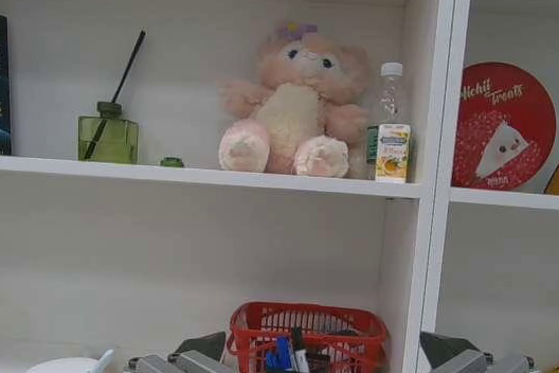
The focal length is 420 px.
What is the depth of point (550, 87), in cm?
73.6
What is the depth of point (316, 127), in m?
0.65
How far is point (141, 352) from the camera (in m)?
0.81
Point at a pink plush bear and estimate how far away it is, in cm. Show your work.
Position in the image: (299, 124)
Edge pixels: (225, 99), (360, 107)
Size in the image = √((360 − 225)² + (107 − 99)²) = 135 px
Actual size ≈ 21.5 cm
Depth = focal length × actual size / size in the image = 420 × 21.5 / 135 = 66.9 cm
